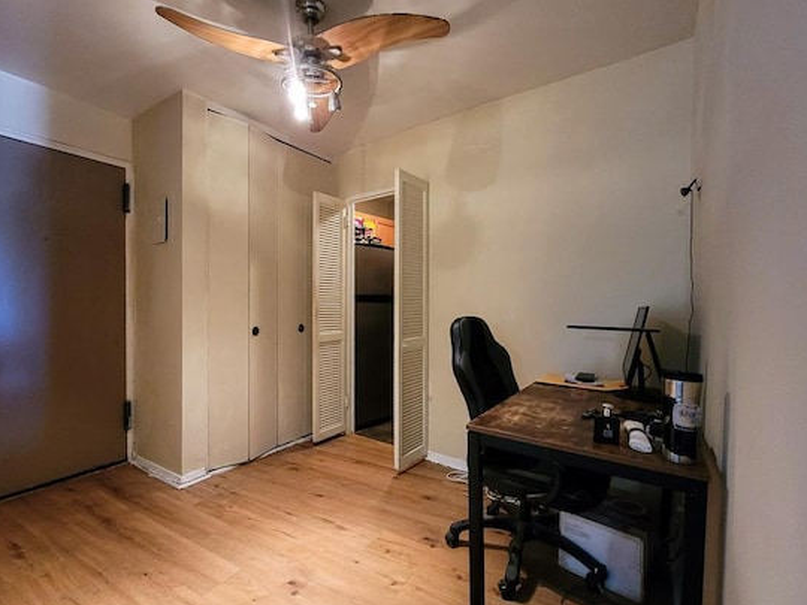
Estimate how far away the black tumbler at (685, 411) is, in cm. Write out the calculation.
Endpoints: (683, 371), (680, 462)
Real span ≈ 24.4 cm
Apparent span = √((683 − 680)² + (462 − 371)²) = 91 px
Focal length ≈ 370 px
Distance = focal length × real span ÷ apparent span = 370 × 24.4 ÷ 91 = 99.2 cm
